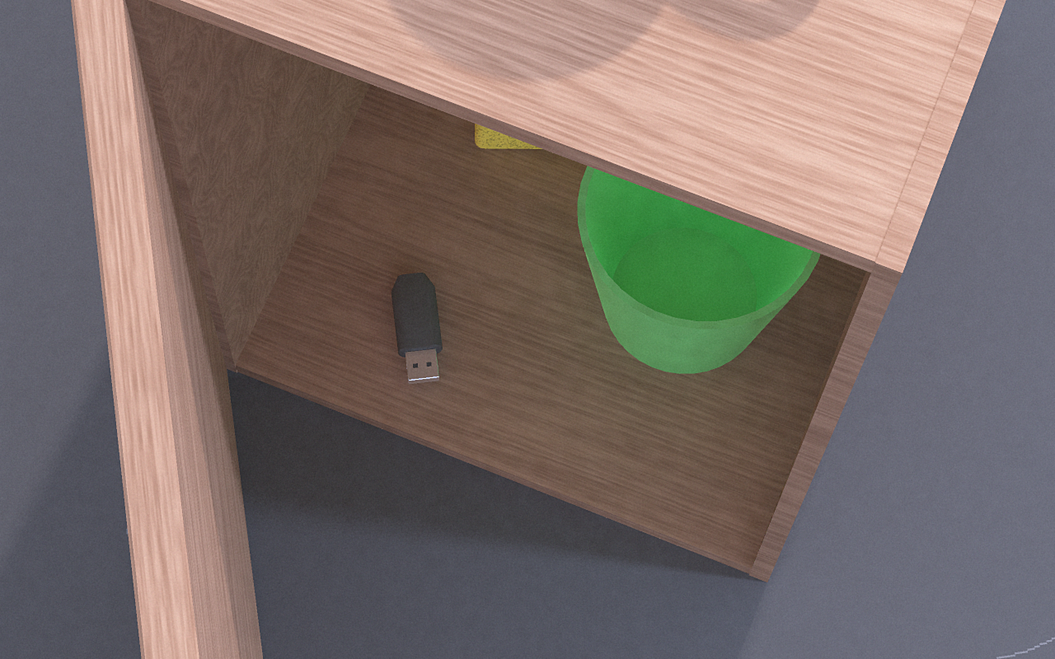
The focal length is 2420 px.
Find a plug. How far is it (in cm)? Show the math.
Pixel: (417, 326)
Opposite edges: (411, 273), (423, 381)
Span in the image = √((423 − 411)² + (381 − 273)²) = 109 px
Physical span ≈ 4.4 cm
Distance = focal length × physical span ÷ span in the image = 2420 × 4.4 ÷ 109 = 97.7 cm
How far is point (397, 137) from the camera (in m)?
0.98
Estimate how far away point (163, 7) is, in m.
0.69
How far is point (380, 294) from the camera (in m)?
0.96
